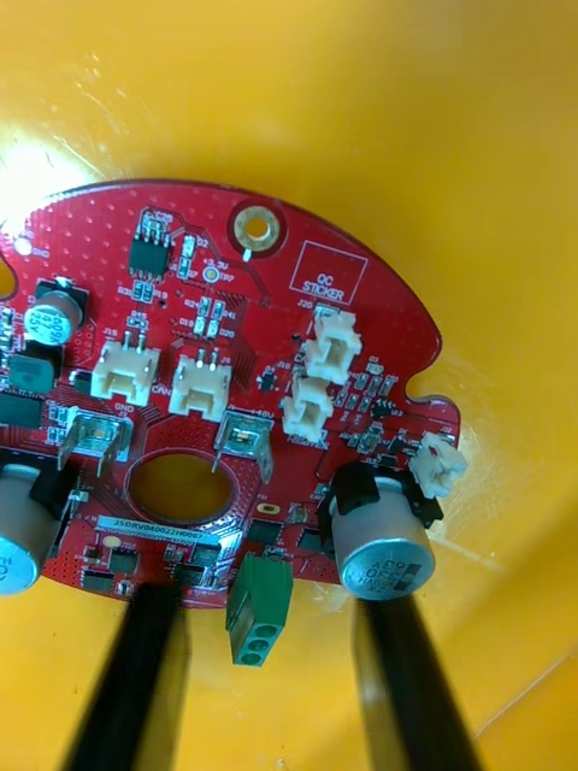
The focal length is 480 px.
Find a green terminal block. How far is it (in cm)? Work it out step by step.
Position in the image: (258, 608)
Opposite edges: (246, 665), (268, 556)
Apparent span = √((268 - 246)² + (665 - 556)²) = 111 px
Physical span ≈ 2.1 cm
Distance from the camera = focal length · physical span / apparent span = 480 · 2.1 / 111 = 9.1 cm
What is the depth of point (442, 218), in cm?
8.0
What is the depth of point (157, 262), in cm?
6.3
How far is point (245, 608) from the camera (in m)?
0.092
